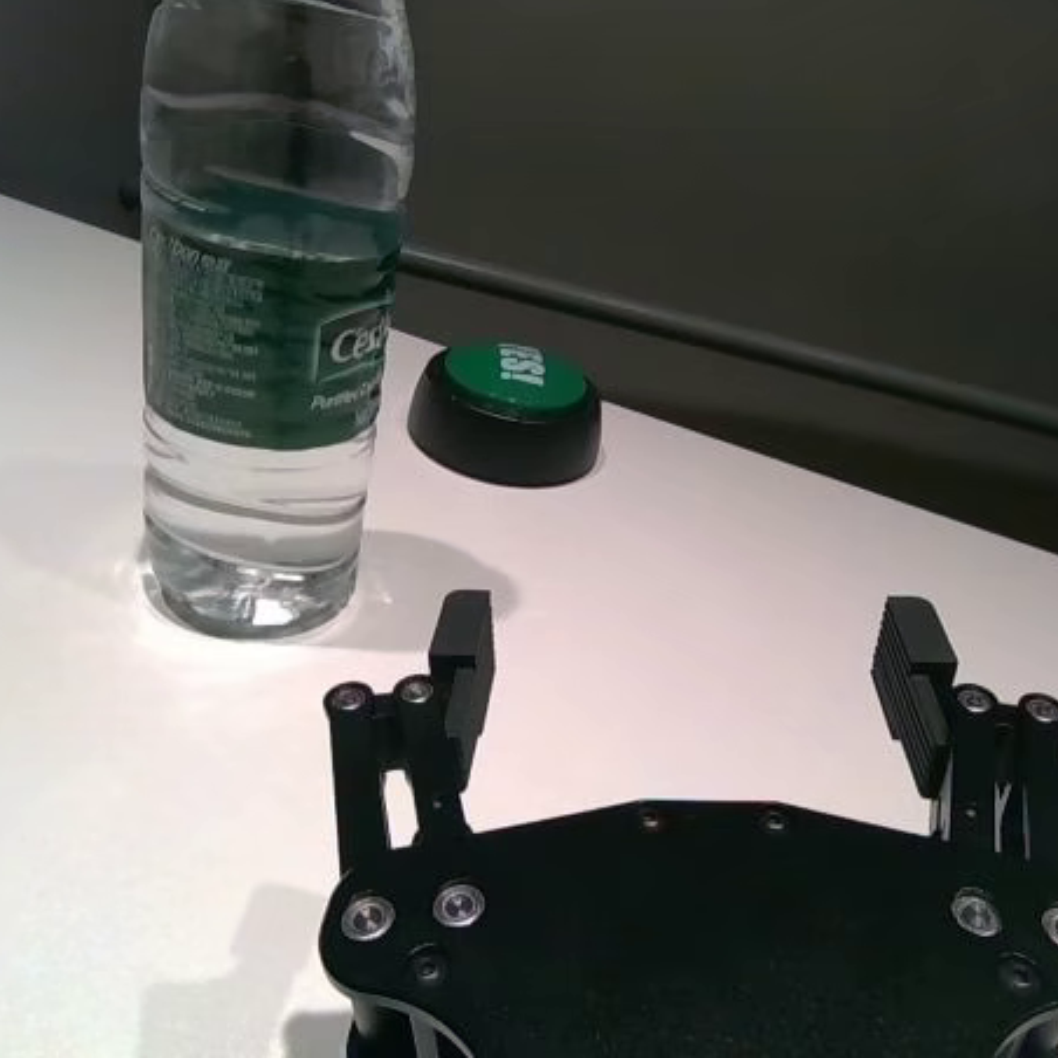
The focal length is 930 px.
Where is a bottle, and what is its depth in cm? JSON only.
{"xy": [279, 52], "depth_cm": 19.6}
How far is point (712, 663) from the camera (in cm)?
32.6
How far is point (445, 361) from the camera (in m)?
0.408
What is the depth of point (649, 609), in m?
0.345
